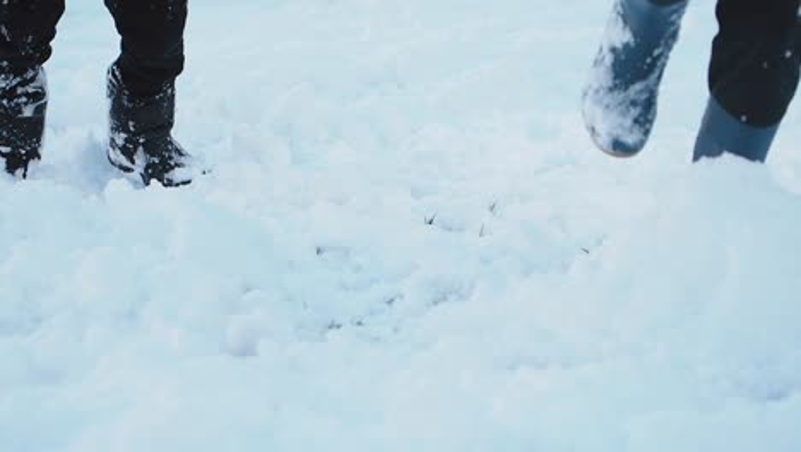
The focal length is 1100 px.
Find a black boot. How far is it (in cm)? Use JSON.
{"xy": [146, 136], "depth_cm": 223.7}
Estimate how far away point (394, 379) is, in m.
1.672
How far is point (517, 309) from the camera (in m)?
1.827
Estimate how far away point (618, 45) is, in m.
1.888
